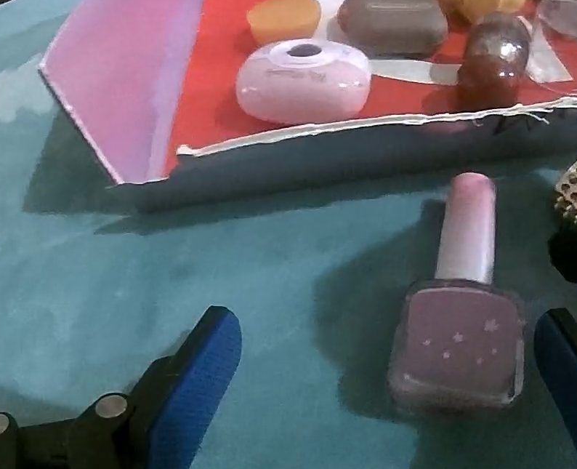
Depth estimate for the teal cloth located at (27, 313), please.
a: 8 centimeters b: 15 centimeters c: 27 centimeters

b

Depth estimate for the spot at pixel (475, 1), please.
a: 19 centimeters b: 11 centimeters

a

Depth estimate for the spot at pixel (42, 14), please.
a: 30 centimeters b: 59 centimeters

a

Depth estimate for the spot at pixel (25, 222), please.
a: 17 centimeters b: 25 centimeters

a

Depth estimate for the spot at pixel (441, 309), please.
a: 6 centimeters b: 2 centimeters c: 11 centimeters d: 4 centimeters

c

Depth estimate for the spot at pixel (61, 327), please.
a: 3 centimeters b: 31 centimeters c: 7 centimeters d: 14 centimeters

d

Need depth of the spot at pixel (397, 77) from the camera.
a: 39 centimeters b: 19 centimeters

b

